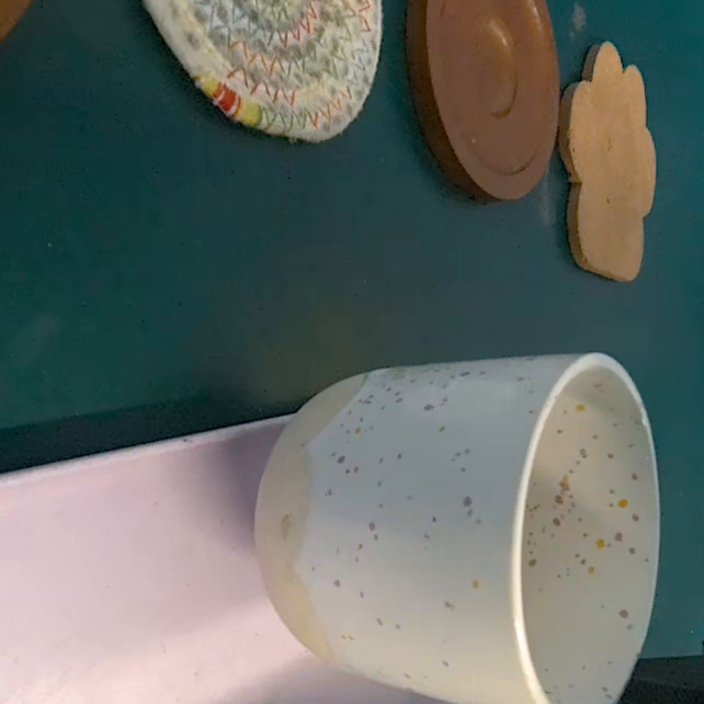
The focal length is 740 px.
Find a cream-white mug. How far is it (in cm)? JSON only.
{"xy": [461, 511], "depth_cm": 16.8}
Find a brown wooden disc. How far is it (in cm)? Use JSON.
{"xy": [483, 59], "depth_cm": 32.4}
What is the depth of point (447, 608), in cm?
17.1
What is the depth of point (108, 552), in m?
0.214
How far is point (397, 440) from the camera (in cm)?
18.4
